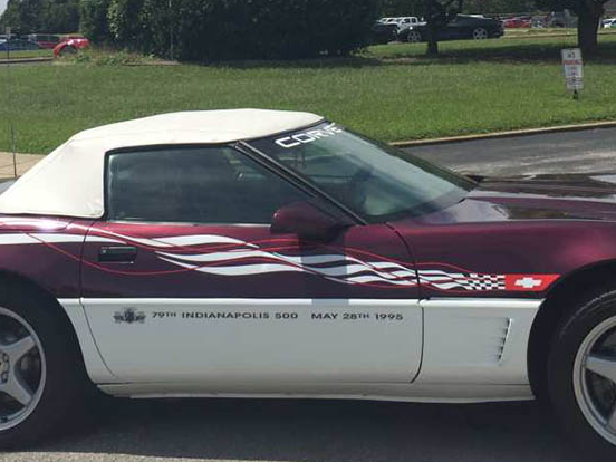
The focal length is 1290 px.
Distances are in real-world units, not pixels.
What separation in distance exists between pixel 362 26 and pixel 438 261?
31.7m

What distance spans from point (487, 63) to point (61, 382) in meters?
28.3

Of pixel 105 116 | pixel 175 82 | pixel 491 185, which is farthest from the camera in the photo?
pixel 175 82

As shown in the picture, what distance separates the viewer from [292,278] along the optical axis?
514cm

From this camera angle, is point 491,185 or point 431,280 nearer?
point 431,280

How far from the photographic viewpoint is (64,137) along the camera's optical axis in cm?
2031

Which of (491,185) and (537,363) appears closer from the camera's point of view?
(537,363)

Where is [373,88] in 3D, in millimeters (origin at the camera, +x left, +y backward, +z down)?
(-1332, -26370, -2893)

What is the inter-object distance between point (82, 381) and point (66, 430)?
26cm

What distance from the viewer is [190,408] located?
6.07 meters

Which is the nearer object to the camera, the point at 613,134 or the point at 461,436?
the point at 461,436

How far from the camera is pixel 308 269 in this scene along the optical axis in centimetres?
513

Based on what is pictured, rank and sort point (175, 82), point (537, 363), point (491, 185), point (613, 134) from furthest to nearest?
point (175, 82)
point (613, 134)
point (491, 185)
point (537, 363)

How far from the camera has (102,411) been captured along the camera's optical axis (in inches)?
238

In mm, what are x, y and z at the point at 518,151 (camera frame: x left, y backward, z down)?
(-2826, -17295, -1072)

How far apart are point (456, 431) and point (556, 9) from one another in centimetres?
3026

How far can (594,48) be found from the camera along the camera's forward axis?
34681mm

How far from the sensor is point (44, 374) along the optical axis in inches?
216

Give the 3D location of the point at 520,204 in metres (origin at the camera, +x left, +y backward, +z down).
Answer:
(-0.89, -5.36, -0.11)

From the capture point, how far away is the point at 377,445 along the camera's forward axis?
5.38 m

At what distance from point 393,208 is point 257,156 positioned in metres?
0.62

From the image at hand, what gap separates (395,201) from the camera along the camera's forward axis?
5.38 metres

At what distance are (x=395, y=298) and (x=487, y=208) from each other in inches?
25.2
